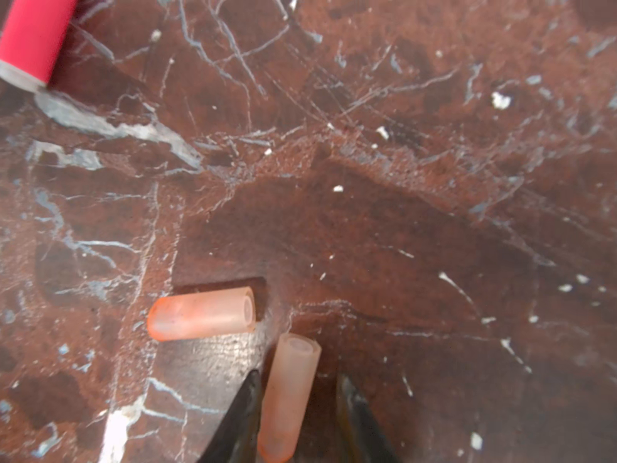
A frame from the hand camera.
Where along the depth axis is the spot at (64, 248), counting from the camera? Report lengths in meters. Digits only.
0.107

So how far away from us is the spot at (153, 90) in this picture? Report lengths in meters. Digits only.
0.107

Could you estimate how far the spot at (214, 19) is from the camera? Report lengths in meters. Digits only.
0.106

